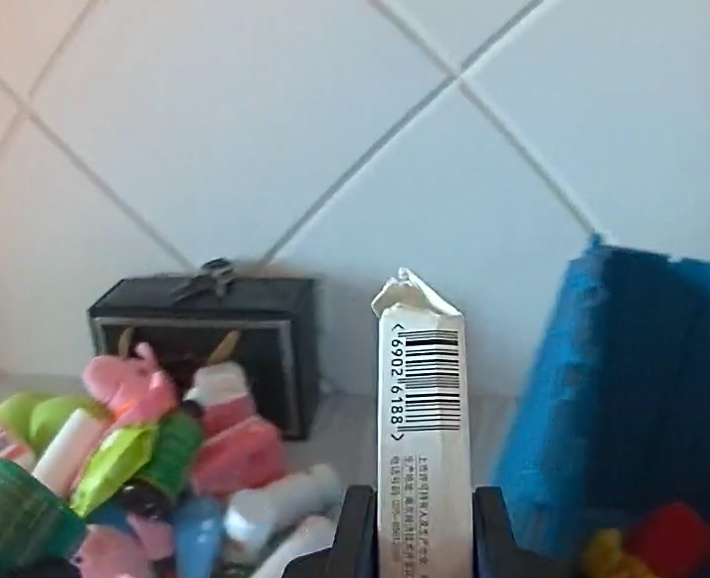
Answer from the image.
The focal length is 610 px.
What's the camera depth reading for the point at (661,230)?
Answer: around 29.0 inches
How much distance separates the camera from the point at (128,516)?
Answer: around 20.4 inches
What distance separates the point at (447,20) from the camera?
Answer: around 27.0 inches
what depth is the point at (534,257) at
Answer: around 30.5 inches
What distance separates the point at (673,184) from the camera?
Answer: around 28.0 inches
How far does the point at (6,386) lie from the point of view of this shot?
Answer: around 35.6 inches
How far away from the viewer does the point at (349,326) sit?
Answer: around 33.2 inches
